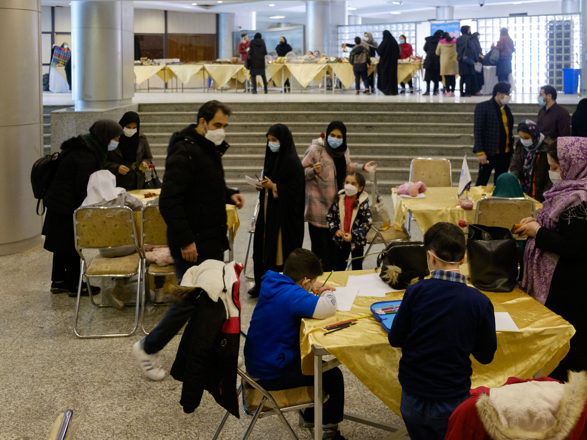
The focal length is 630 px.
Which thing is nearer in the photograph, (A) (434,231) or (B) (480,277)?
(A) (434,231)

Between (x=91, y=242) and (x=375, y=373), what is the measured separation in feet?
8.50

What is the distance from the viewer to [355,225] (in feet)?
14.9

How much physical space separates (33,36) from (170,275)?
10.3 ft

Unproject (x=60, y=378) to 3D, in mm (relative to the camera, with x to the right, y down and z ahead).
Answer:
(-1344, 914, 3631)

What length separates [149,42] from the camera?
2295 centimetres

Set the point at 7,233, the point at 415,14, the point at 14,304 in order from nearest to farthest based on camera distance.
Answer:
the point at 14,304
the point at 7,233
the point at 415,14

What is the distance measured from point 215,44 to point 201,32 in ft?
2.23

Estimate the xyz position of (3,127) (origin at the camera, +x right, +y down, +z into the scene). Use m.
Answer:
(-2.77, -0.88, 6.02)

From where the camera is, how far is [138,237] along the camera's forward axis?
179 inches

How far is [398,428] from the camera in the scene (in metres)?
2.83

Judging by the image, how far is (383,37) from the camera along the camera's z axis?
44.8 feet

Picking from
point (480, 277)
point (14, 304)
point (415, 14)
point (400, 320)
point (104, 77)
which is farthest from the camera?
point (415, 14)

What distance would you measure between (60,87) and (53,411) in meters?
15.7

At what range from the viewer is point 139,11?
886 inches

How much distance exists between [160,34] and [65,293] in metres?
19.6

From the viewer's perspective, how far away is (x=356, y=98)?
41.1ft

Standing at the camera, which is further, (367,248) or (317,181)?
(367,248)

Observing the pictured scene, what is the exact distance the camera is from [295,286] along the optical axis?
2639 millimetres

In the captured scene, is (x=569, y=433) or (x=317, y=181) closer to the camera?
(x=569, y=433)

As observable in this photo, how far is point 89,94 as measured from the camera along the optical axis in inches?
393

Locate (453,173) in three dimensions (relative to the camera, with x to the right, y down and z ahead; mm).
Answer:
(2401, -692, 9353)

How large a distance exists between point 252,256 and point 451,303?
3.53m
